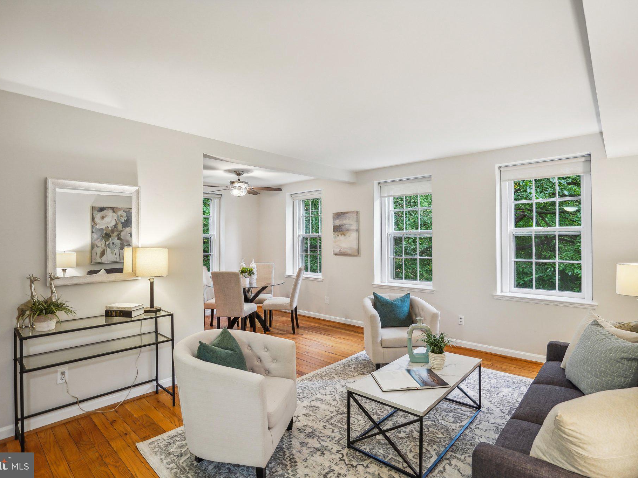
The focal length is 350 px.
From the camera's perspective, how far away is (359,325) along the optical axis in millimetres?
5562

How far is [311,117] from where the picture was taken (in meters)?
3.05

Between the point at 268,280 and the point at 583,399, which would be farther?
the point at 268,280

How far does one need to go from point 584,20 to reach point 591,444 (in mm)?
1834

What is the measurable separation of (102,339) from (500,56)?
349 centimetres

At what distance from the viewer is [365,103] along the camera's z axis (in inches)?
107

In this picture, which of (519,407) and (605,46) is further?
(519,407)

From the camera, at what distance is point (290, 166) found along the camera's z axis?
445cm

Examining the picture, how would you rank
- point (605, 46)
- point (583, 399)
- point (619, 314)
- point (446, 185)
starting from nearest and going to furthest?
point (583, 399) → point (605, 46) → point (619, 314) → point (446, 185)

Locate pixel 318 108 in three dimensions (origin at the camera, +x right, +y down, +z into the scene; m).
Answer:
(0.00, -1.05, 2.82)

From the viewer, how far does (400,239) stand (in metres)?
5.33

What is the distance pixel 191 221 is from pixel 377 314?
2.05 m

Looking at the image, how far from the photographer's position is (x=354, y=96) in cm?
259

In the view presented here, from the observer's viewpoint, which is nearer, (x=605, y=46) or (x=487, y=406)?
(x=605, y=46)

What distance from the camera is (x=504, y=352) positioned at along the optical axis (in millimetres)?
4138

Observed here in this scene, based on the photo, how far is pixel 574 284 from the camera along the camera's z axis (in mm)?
3866

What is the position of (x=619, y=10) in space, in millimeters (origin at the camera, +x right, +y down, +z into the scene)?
(1141, -869, 1354)

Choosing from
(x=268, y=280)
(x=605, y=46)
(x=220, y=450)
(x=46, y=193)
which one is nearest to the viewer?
(x=605, y=46)

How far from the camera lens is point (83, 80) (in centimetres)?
228

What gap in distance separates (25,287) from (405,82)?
2999 millimetres

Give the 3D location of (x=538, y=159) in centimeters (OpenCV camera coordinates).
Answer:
(241, -87, 390)

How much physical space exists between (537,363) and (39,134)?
5061 millimetres

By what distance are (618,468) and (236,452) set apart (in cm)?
164
